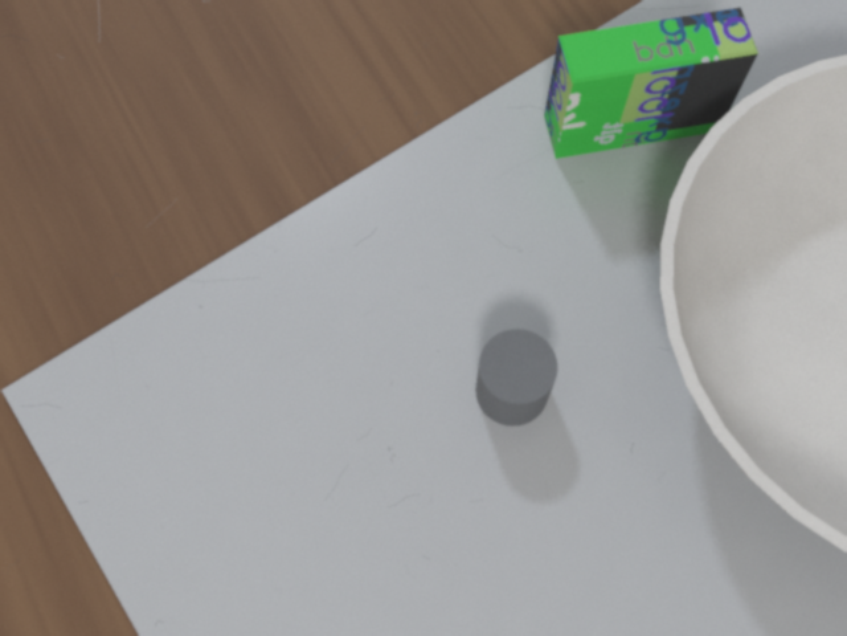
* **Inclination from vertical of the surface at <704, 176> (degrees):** 23
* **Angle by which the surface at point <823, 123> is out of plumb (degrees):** 38
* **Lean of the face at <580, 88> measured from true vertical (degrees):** 2
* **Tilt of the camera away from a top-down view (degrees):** 22
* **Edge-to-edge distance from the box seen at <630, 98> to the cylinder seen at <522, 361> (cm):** 6.3
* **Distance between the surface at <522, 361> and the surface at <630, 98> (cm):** 8.0
